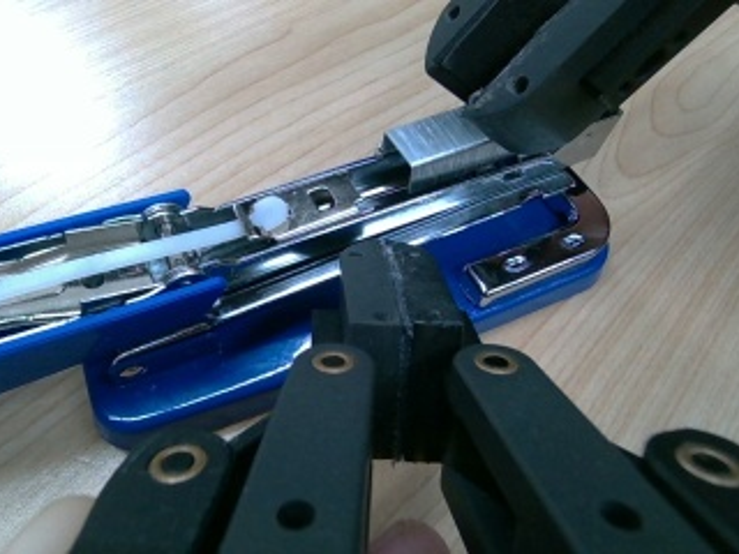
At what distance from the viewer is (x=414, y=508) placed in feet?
0.336

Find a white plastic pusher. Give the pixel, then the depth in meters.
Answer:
(105, 259), 0.088 meters

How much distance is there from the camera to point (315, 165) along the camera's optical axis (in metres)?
0.154

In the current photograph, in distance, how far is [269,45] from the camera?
0.187 m

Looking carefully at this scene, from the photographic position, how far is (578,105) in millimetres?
94

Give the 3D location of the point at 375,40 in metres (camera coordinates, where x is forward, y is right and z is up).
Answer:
(0.197, 0.002, 0.093)

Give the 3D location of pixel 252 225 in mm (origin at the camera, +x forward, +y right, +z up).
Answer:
(97, -23, 10)

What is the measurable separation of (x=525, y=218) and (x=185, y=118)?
4.29 inches

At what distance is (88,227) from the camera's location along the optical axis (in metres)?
0.091

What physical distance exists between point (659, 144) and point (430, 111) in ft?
0.264

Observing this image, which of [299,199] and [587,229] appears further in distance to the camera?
[587,229]

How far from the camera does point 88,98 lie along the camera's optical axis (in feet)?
0.518

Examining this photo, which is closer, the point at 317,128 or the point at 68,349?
the point at 68,349

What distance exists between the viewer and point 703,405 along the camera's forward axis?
127mm

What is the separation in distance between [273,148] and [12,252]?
0.281ft

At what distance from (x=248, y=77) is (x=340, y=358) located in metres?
0.145

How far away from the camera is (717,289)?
148 millimetres

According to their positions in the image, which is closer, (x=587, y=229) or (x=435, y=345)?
(x=435, y=345)
